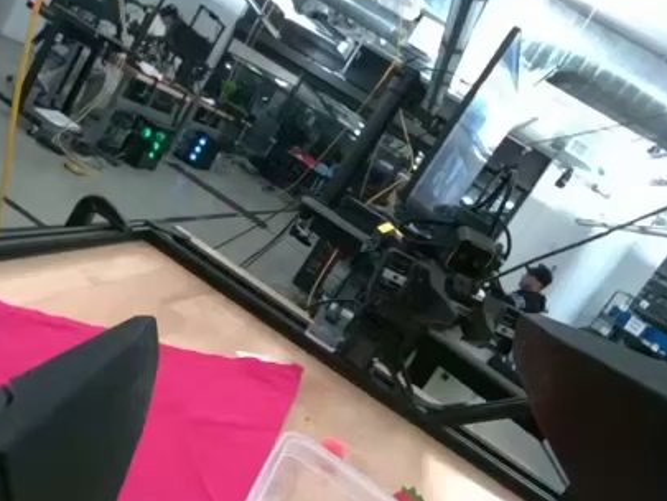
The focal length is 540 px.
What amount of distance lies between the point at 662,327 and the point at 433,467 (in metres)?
4.50

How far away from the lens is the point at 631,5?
12.400 ft

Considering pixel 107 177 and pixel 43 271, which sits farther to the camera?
pixel 107 177

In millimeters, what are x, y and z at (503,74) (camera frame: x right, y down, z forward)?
(347, -361, 1125)

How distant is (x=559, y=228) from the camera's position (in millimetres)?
4729

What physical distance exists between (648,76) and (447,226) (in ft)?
13.93

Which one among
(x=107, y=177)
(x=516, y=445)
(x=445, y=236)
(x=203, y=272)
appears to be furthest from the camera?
(x=107, y=177)

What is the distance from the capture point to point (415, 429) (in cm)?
75.4

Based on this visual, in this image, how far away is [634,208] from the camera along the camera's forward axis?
469.7 centimetres

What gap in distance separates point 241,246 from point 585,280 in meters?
2.88

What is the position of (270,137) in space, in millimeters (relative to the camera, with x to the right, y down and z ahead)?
(-581, -1030, 4849)

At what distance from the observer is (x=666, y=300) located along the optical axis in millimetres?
4499

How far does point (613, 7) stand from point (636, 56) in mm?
440

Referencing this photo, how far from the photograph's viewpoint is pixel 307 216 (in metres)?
1.16

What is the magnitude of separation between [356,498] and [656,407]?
0.40 metres

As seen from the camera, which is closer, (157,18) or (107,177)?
(107,177)

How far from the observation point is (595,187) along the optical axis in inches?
185.43

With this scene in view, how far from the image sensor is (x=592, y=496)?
0.286 feet

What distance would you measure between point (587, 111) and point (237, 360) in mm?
4809

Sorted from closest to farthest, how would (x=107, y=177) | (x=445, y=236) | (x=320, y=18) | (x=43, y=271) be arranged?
(x=43, y=271), (x=445, y=236), (x=107, y=177), (x=320, y=18)

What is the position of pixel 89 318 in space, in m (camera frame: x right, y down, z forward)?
(-0.234, 0.066, 0.493)

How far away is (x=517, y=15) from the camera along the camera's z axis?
13.463 ft

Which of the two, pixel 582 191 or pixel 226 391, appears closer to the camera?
pixel 226 391
